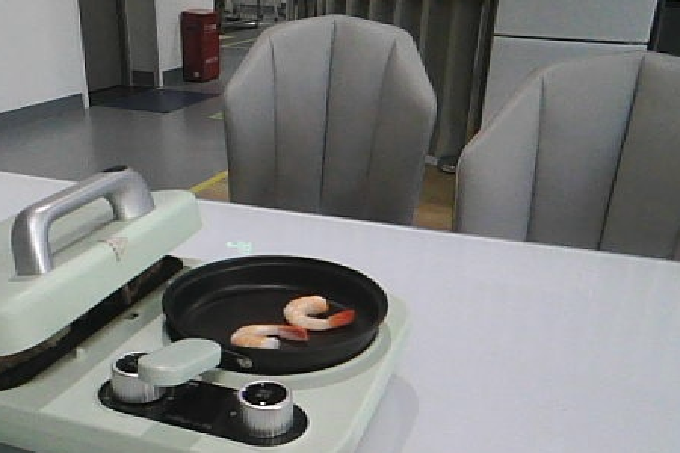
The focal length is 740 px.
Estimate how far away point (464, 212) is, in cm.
124.2
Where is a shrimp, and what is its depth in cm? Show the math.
Pixel: (298, 311)
Endpoints: (284, 313), (354, 313)
Apparent size = 354 - 284 = 70 px
Actual size ~ 5.2 cm
Distance from the camera = focal length * actual size / apparent size = 740 * 5.2 / 70 = 55.0 cm
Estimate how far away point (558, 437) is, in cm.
52.6
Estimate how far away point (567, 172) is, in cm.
125.0
